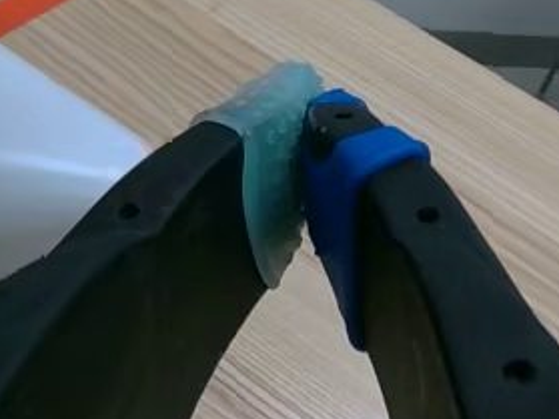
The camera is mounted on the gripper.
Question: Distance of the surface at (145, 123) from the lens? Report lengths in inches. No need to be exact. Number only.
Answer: 13

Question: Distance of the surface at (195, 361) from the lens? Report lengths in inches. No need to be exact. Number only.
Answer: 4

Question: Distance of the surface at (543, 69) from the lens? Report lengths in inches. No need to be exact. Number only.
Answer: 57

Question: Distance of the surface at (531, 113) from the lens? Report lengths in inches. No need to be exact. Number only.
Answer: 15

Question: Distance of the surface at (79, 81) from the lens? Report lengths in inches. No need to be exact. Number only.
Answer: 14

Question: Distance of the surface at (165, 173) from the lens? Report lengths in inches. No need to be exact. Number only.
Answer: 4

